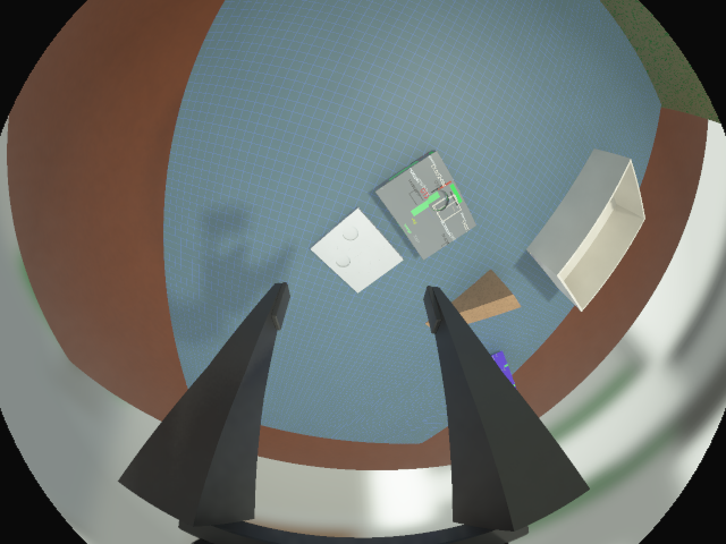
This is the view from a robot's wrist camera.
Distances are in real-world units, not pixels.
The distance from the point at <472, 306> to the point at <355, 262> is 216 millimetres.
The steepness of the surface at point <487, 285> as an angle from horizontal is 90°.
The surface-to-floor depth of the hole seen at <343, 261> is 5 millimetres.
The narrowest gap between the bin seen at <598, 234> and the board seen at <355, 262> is 247 millimetres.
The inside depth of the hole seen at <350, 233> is 4 millimetres.
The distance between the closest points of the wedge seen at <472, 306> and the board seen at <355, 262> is 144 millimetres.
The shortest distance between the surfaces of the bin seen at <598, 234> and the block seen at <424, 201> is 146 millimetres.
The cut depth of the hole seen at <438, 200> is 7 millimetres.
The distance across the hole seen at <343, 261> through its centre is 23 millimetres.
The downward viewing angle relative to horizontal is 59°.
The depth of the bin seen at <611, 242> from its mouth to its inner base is 90 millimetres.
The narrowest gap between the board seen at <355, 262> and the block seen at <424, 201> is 25 millimetres.
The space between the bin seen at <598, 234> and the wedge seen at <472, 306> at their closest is 80 millimetres.
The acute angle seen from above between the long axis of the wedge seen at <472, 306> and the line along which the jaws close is 49°.
